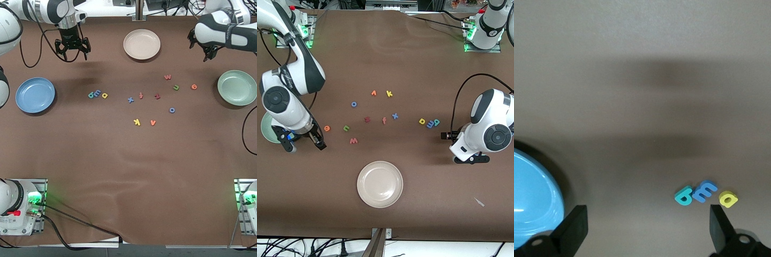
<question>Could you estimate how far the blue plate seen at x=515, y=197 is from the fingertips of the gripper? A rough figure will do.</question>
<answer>27cm.</answer>
